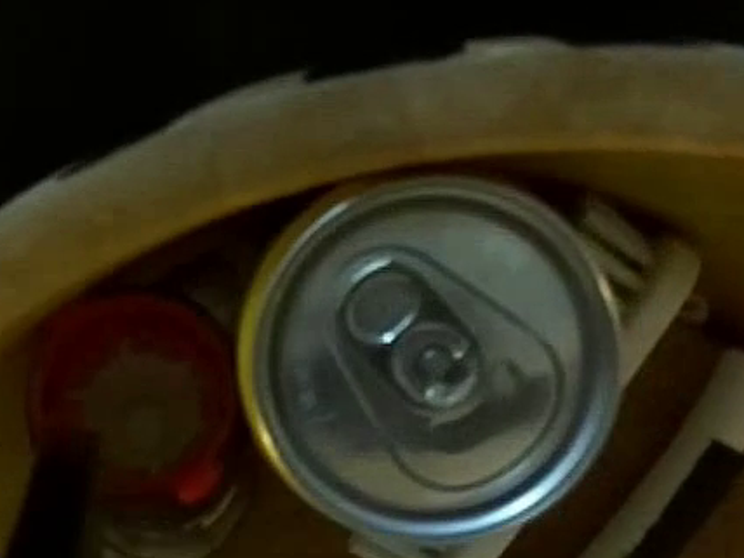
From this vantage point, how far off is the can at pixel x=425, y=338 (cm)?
18.6 cm
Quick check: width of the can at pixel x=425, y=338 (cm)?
5.6 cm
